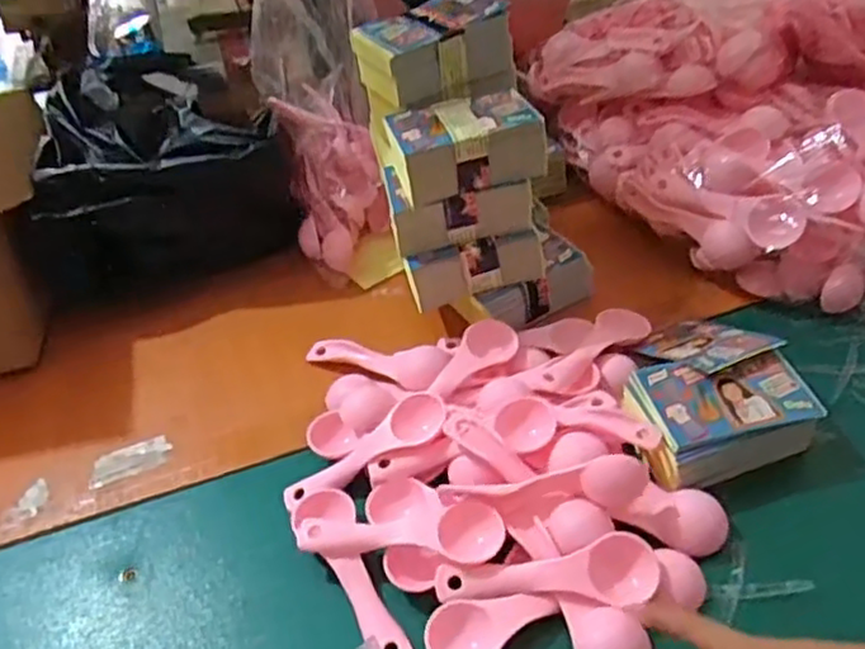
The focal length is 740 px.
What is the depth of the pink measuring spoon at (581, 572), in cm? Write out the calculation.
Edge pixels: (437, 569), (660, 569)
Physical size parallel to the image plane ≈ 11.6 cm
Size in the image = 660 − 437 = 223 px
Depth = focal length × physical size ÷ size in the image = 740 × 11.6 ÷ 223 = 38.5 cm
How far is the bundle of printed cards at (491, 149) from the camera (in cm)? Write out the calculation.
Edge pixels: (386, 158), (543, 118)
Physical size parallel to the image plane ≈ 10.7 cm
Size in the image = √((543 − 386)² + (158 − 118)²) = 162 px
Depth = focal length × physical size ÷ size in the image = 740 × 10.7 ÷ 162 = 48.9 cm
